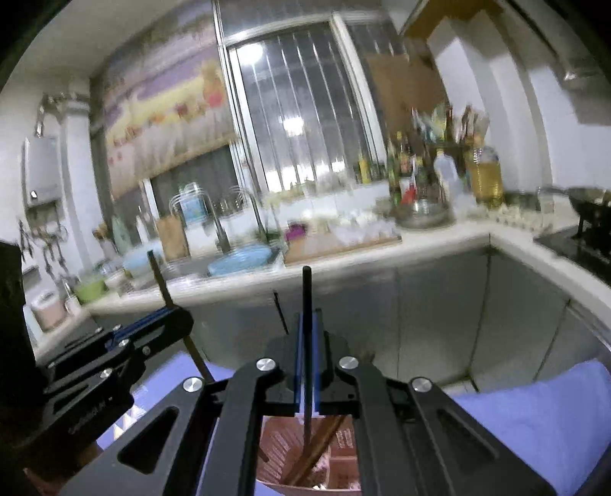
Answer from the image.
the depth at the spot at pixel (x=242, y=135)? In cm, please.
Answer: 112 centimetres
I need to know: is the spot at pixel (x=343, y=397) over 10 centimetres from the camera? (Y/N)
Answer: N
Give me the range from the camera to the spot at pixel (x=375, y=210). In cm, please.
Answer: 93 centimetres
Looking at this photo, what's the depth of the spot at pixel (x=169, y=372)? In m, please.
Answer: 0.49 metres
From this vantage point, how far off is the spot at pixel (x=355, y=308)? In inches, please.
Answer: 28 inches
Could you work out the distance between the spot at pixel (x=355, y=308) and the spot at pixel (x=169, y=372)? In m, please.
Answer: 0.58 metres
